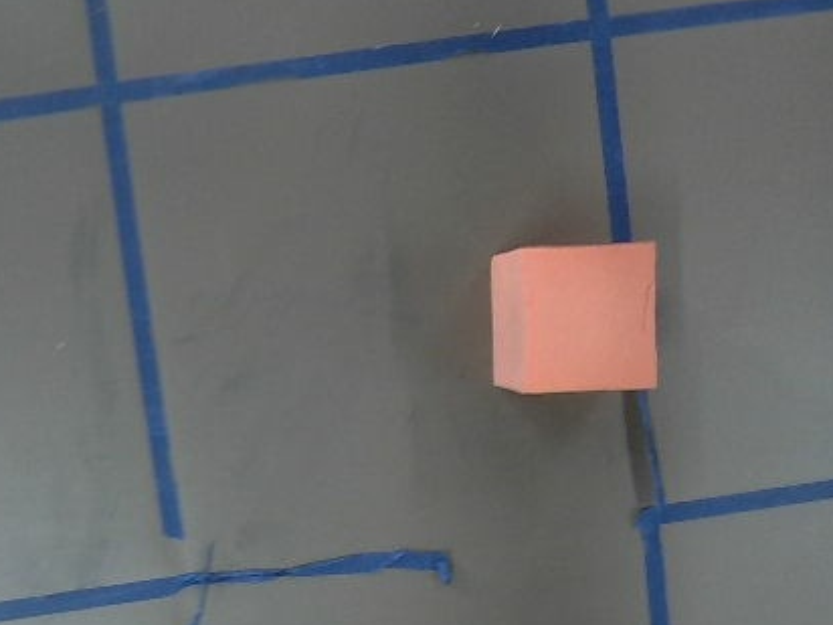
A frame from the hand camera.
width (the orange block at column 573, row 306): 2.9 inches.
